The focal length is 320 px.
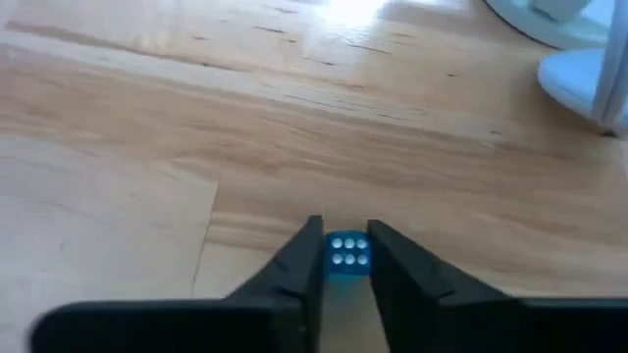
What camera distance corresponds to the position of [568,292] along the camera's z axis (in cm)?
11.2

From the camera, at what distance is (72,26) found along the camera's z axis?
0.11 meters

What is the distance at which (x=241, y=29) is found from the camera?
125 millimetres

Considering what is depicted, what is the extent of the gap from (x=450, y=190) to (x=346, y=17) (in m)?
0.09

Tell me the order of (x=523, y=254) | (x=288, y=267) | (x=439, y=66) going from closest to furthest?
(x=288, y=267) → (x=523, y=254) → (x=439, y=66)

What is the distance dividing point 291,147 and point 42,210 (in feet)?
0.26

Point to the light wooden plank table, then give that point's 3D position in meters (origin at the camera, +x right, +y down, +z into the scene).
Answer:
(118, 147), at (-0.067, -0.009, 0.103)

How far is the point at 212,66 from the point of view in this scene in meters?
0.12

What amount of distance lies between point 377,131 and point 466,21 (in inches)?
3.07

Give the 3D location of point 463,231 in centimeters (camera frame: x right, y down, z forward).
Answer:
(5.1, 2.0, 11.3)

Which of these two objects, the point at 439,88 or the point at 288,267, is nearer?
the point at 288,267

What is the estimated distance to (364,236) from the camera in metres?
0.10

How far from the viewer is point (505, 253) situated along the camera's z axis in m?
0.11

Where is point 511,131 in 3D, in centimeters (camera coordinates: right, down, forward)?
(8.0, -1.8, 13.1)

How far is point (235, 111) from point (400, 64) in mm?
71

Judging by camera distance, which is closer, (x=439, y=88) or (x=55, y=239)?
(x=55, y=239)

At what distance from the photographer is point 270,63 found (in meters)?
0.12

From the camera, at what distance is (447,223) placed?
11.3cm
